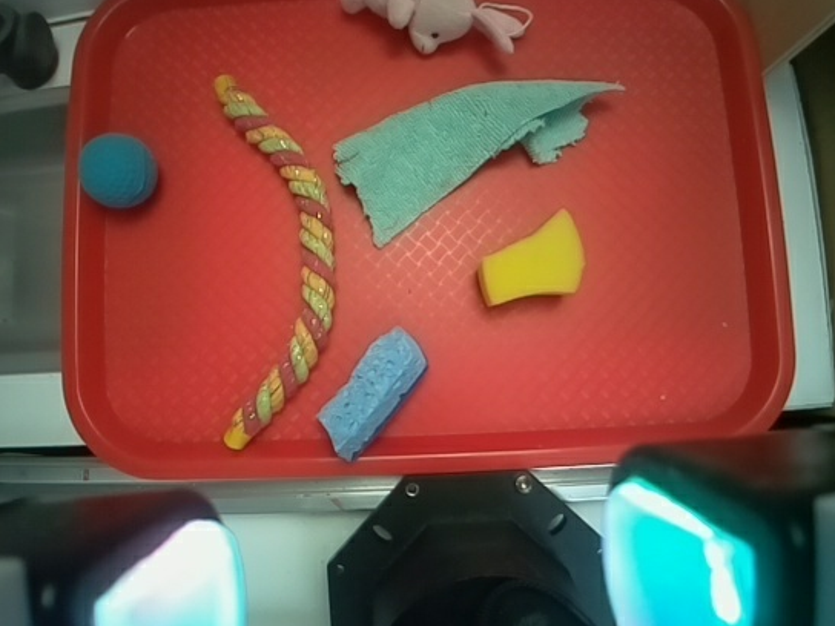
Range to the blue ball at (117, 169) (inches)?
10
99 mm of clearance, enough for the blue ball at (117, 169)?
Yes.
